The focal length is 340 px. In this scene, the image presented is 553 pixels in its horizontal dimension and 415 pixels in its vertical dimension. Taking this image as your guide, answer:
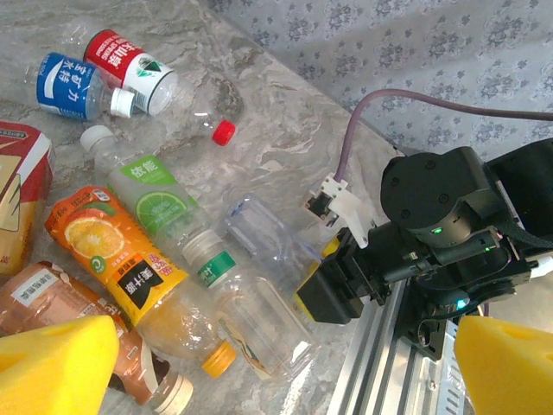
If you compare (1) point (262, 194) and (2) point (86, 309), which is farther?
(1) point (262, 194)

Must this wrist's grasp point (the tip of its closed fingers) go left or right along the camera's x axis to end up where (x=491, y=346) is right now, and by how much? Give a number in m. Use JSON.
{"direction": "right", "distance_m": 0.047}

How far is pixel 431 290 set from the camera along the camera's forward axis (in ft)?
1.48

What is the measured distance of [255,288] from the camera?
1.106ft

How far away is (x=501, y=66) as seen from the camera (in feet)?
1.79

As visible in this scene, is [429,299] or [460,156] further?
[429,299]

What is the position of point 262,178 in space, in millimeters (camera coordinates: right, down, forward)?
(-25, -41, 469)

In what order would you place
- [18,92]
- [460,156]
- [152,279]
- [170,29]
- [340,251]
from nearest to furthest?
[460,156] → [152,279] → [340,251] → [18,92] → [170,29]

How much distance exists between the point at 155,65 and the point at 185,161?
119mm

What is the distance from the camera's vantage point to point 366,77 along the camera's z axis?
0.65m

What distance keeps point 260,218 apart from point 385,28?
1.393 feet

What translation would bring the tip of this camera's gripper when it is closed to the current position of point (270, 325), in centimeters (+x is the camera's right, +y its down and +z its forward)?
(-1.1, 7.7, 23.0)

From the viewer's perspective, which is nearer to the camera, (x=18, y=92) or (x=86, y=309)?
(x=86, y=309)

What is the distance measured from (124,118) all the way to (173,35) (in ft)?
0.66

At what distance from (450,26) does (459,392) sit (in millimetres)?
544

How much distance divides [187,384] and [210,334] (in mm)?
44

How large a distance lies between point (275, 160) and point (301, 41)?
12.30 inches

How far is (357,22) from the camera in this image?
1.963 feet

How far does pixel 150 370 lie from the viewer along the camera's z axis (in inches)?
10.69

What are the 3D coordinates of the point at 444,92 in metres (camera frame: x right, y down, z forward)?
(0.297, -0.210, 0.609)

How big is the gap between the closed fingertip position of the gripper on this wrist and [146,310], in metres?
0.22

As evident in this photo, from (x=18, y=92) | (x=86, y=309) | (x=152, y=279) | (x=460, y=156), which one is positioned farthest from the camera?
(x=18, y=92)

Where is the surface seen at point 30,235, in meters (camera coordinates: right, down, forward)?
(-0.213, 0.023, 0.286)

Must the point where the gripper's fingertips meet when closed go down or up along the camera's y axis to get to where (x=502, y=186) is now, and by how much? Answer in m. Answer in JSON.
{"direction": "up", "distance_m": 0.052}

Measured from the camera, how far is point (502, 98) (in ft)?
1.89

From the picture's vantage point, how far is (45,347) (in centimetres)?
7.2

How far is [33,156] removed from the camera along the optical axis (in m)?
0.29
